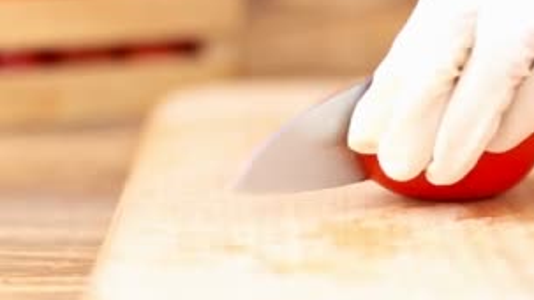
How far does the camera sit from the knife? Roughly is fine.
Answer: 73 cm.
